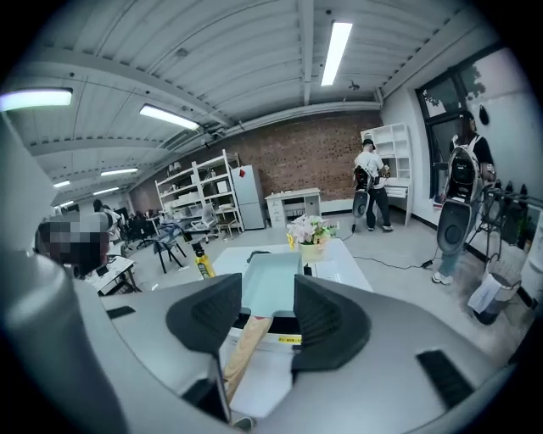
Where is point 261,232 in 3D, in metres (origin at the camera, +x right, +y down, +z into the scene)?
(-0.173, 0.438, 3.025)

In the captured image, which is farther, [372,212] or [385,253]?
[372,212]

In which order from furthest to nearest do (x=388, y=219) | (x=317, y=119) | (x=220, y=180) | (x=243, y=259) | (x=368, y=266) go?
(x=220, y=180) > (x=317, y=119) > (x=388, y=219) > (x=368, y=266) > (x=243, y=259)

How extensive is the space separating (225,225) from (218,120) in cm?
242.4

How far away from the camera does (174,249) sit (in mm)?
2823

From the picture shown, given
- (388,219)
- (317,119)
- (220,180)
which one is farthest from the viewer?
(220,180)

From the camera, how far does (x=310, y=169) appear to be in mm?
3043

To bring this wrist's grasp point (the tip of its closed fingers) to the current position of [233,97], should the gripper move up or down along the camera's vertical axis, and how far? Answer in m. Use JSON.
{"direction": "up", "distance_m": 2.368}

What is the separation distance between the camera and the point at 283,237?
2555 millimetres

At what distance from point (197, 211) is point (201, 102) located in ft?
9.05

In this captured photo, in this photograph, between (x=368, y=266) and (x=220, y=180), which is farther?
(x=220, y=180)

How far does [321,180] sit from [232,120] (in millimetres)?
2830

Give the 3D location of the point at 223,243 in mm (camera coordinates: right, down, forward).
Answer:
(-1030, 669, 2791)

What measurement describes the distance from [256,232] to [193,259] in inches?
59.74

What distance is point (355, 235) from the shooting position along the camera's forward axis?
6.667 feet

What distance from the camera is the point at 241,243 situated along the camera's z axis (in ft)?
8.66

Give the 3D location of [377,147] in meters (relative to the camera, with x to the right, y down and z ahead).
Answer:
(2.308, -1.438, 2.084)

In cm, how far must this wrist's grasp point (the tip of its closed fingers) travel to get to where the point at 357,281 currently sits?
43.3

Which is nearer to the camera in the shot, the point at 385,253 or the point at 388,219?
the point at 385,253

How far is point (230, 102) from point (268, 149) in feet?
4.66

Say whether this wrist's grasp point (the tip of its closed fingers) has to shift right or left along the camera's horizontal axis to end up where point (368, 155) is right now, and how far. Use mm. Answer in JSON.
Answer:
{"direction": "right", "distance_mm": 1575}

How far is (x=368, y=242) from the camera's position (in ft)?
5.65

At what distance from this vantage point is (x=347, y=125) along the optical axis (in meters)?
2.48

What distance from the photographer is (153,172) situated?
4135 mm

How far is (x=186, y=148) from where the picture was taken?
10.788 feet

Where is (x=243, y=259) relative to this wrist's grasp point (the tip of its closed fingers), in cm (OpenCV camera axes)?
(-13.4, 19.6, 56.6)

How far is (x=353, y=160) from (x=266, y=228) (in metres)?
2.76
